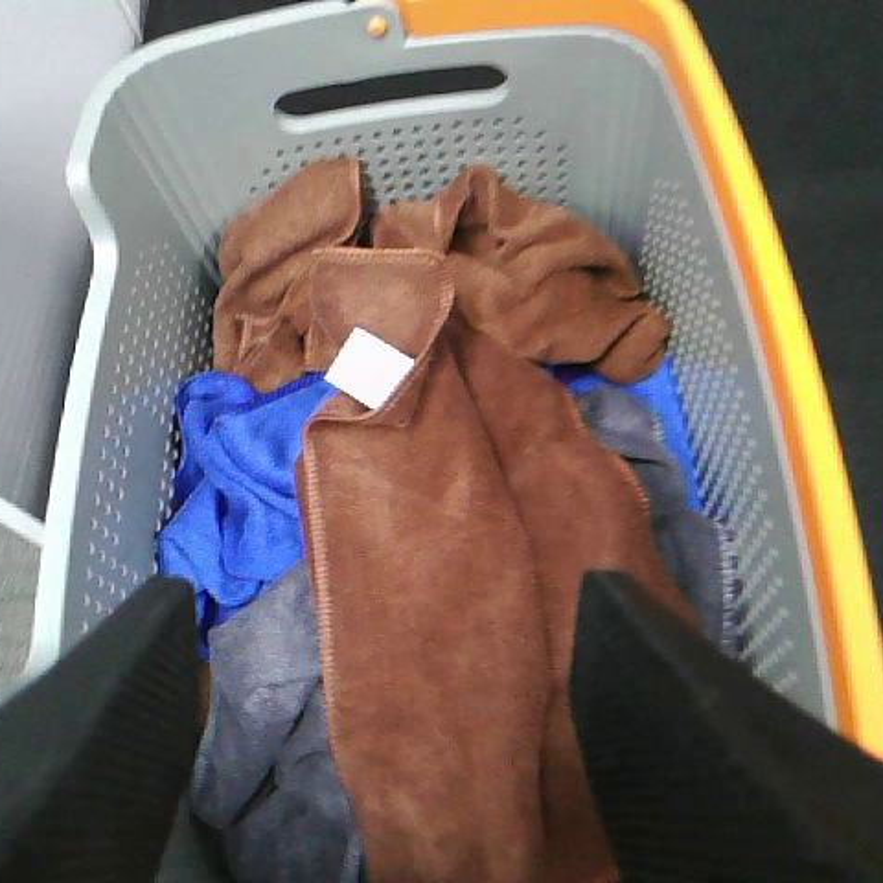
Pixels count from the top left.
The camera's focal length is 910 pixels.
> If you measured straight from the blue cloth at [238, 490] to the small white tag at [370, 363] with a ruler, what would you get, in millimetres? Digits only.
94
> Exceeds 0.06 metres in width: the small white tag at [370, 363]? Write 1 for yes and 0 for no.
0
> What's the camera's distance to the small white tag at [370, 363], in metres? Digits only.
0.380
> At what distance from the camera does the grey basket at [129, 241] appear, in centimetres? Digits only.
41.6
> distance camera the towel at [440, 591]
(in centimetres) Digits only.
36.5
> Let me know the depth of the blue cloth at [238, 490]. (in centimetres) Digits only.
42.1
